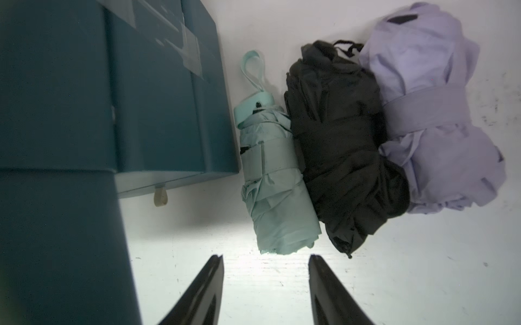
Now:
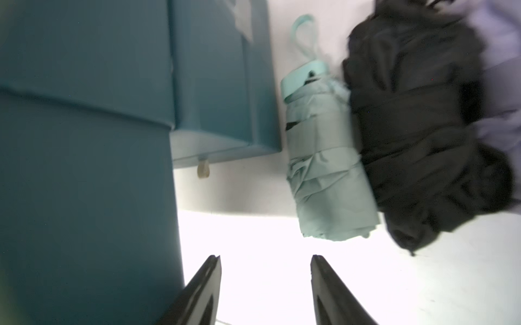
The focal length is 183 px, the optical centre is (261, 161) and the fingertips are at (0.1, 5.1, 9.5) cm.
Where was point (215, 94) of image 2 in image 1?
[162, 132]
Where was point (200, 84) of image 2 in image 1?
[146, 126]
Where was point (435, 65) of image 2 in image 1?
[347, 101]
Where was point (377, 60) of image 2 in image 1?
[308, 96]
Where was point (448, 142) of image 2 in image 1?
[363, 161]
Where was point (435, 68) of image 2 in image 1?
[348, 104]
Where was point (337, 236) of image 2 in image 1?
[287, 249]
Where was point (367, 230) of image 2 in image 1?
[310, 240]
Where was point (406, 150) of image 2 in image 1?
[333, 170]
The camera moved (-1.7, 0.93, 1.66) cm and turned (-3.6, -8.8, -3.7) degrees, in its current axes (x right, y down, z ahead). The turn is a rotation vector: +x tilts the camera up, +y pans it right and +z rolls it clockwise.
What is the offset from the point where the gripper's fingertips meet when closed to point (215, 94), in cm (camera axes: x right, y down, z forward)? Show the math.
In image 1: (162, 132)
Lens distortion: small, but non-square pixels can throw off triangulation
Estimated depth ~ 11.3 cm
Right of the camera ~ -2.9 cm
Down from the camera ~ -3.9 cm
From the fingertips = (right, down, depth) - fingertips = (-2.9, -3.9, 11.3) - (0.1, 5.1, 9.5) = (-3.0, -9.0, 1.8) cm
Between the fingers? no
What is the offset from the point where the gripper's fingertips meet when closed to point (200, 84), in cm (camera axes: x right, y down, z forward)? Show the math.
In image 1: (146, 126)
Lens distortion: small, but non-square pixels can throw off triangulation
Estimated depth ~ 10.2 cm
Right of the camera ~ -3.4 cm
Down from the camera ~ -4.0 cm
From the fingertips = (right, down, depth) - fingertips = (-3.4, -4.0, 10.2) - (0.1, 5.1, 9.5) = (-3.5, -9.1, 0.7) cm
Between the fingers? no
